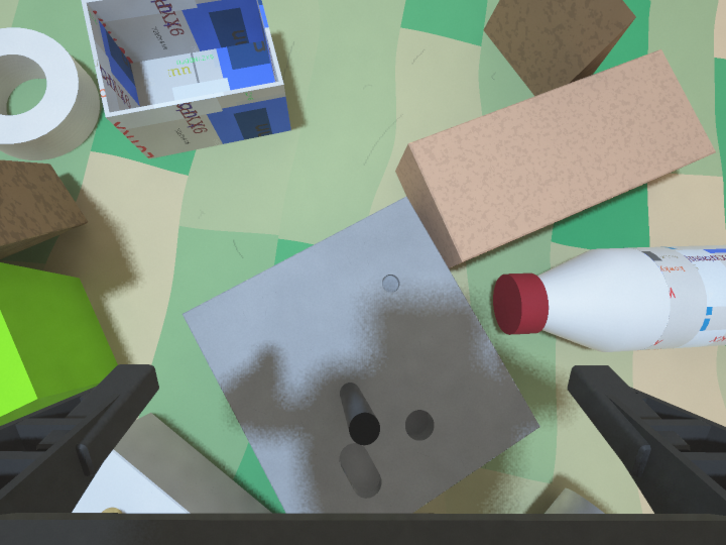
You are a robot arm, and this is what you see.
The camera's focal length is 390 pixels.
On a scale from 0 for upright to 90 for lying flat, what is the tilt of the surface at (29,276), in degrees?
0
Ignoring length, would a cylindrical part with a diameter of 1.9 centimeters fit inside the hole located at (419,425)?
nope
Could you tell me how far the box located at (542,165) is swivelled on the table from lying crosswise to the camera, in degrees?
23
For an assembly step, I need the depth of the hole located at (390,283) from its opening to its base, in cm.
0.4
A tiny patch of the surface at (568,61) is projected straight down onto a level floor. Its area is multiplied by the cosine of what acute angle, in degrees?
90
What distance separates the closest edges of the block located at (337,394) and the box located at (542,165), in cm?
0.5
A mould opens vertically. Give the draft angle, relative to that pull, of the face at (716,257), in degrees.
49
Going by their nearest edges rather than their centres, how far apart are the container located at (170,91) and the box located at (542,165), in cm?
6.3
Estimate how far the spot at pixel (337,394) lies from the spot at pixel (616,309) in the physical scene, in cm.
13.1
